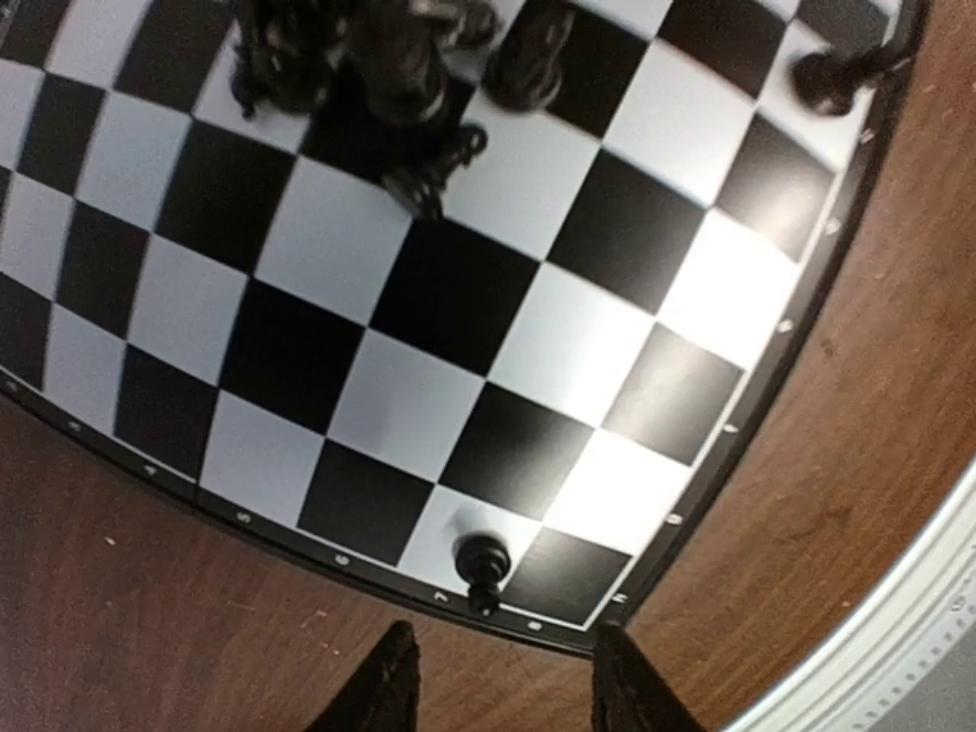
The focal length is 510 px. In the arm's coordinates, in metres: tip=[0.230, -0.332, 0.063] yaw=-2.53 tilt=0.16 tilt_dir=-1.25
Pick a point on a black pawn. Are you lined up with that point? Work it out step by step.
Black pawn: at (482, 563)
Spot straight below the gripper: (500, 526)
Error right in the image ≈ -0.006 m
Error up in the image ≈ -0.008 m
Image right, in the arm's axes = (cos(yaw), sin(yaw)) = (cos(-2.53), sin(-2.53)) = (-0.819, -0.574)
Image up, in the arm's axes = (-sin(yaw), cos(yaw)) = (0.574, -0.819)
Move = error right × image right + error up × image up = -0.006 × (-0.819, -0.574) + (-0.008) × (0.574, -0.819) = (0.000, 0.010) m
New position = tip + move = (0.230, -0.332) + (0.000, 0.010) = (0.230, -0.322) m
Distance to move = √(0.000² + 0.010²) = 0.010 m
Lined up (within 0.02 m)? 0.010 < 0.02, so yes
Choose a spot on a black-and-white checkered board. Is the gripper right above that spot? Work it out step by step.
Black-and-white checkered board: at (368, 385)
Spot straight below the gripper: (500, 526)
Error right in the image ≈ -0.033 m
Error up in the image ≈ 0.042 m
Image right, in the arm's axes = (cos(yaw), sin(yaw)) = (cos(-2.53), sin(-2.53)) = (-0.819, -0.574)
Image up, in the arm's axes = (-sin(yaw), cos(yaw)) = (0.574, -0.819)
Move = error right × image right + error up × image up = -0.033 × (-0.819, -0.574) + 0.042 × (0.574, -0.819) = (0.051, -0.015) m
New position = tip + move = (0.230, -0.332) + (0.051, -0.015) = (0.281, -0.347) m
Distance to move = √(0.051² + (-0.015)²) = 0.053 m
Lined up (within 0.02 m)? 0.053 ≥ 0.02, so no
